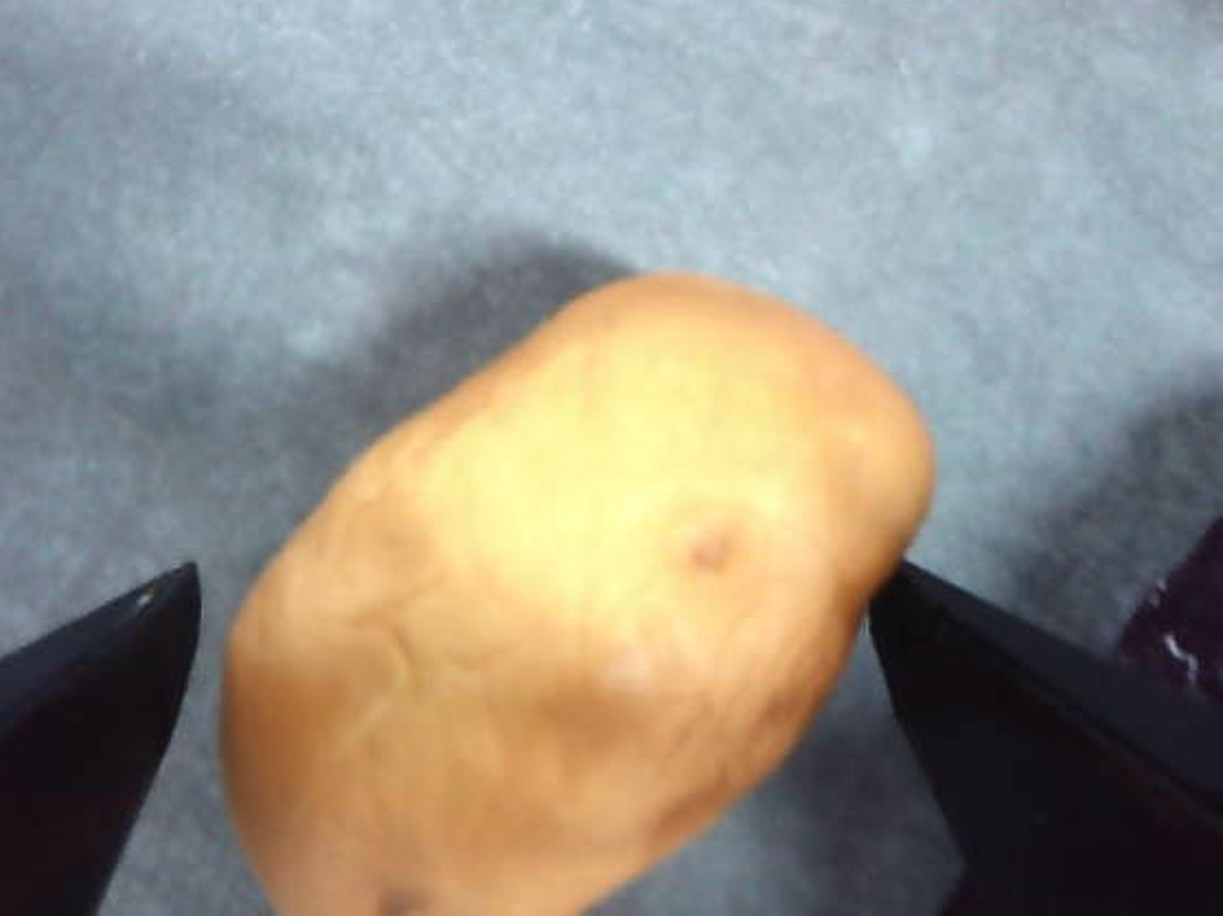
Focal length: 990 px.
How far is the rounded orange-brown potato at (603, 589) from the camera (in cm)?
11.5
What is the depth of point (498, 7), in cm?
17.0
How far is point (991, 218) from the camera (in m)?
0.17
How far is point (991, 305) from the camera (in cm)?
16.4
